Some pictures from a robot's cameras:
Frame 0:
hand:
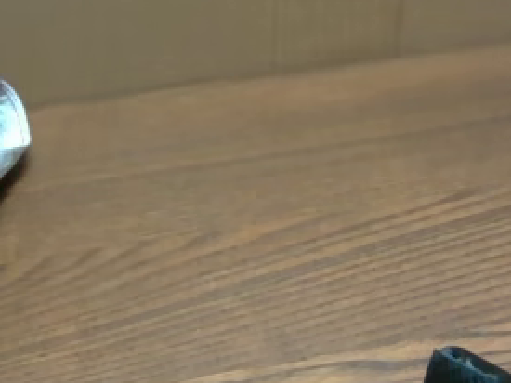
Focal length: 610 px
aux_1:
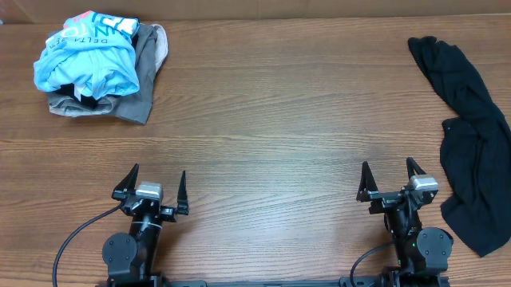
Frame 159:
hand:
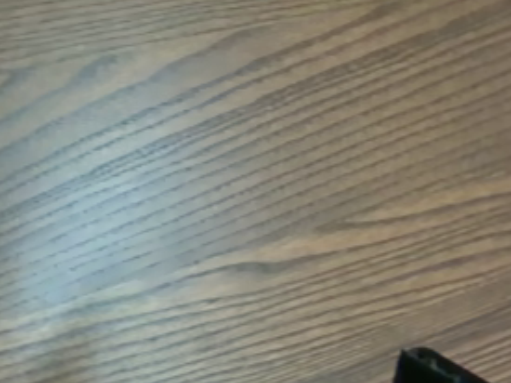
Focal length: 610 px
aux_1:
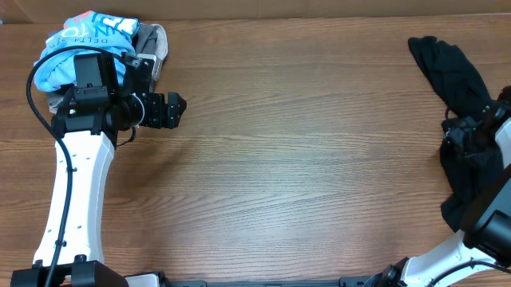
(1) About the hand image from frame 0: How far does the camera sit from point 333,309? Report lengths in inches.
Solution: 14.1 inches
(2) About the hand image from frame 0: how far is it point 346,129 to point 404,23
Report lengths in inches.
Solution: 8.1 inches
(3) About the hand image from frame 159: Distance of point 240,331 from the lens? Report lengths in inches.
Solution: 12.5 inches
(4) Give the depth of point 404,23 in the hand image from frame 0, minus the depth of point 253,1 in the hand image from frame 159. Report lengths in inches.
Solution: 12.9 inches
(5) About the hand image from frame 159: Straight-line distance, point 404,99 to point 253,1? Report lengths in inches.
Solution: 4.3 inches
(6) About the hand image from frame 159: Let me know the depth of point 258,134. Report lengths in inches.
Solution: 13.4 inches
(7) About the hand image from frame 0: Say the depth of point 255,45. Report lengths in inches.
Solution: 25.0 inches
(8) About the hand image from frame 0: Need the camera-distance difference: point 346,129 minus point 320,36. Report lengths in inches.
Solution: -4.5 inches
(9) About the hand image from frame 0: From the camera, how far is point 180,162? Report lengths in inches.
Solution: 19.5 inches
